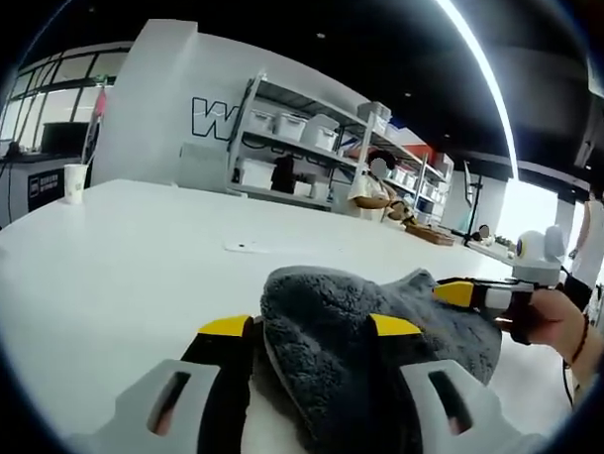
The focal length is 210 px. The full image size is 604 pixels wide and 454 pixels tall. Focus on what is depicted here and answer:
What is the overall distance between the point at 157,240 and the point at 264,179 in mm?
2074

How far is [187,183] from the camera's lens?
157.8 centimetres

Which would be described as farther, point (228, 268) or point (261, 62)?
point (261, 62)

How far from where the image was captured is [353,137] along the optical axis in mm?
2974

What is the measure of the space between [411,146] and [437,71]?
6.780 feet

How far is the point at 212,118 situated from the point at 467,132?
436.9 centimetres

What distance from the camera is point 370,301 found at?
134 millimetres

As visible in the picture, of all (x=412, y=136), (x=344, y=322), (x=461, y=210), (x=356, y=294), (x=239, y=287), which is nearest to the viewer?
(x=344, y=322)

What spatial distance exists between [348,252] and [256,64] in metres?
2.742

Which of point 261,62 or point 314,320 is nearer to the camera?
point 314,320

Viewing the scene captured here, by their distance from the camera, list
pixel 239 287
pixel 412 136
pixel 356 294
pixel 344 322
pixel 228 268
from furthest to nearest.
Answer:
pixel 412 136 > pixel 228 268 > pixel 239 287 > pixel 356 294 > pixel 344 322

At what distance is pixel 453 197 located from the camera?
14.250ft

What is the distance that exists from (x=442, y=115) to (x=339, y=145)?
2.051 metres

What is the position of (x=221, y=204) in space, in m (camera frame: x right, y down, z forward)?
(-0.264, -0.072, 0.649)

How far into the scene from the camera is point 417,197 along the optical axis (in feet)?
10.604

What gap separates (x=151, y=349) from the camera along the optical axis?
10.0cm

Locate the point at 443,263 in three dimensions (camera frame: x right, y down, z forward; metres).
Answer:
(0.491, 0.128, 0.604)

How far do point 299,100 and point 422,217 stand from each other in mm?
3356

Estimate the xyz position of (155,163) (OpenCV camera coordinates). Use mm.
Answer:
(-1653, -712, 1864)

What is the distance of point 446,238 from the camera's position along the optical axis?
1079 millimetres

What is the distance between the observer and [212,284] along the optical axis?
8.38 inches

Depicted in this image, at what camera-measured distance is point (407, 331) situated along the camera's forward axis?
8.2 centimetres

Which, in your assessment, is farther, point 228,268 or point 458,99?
point 458,99
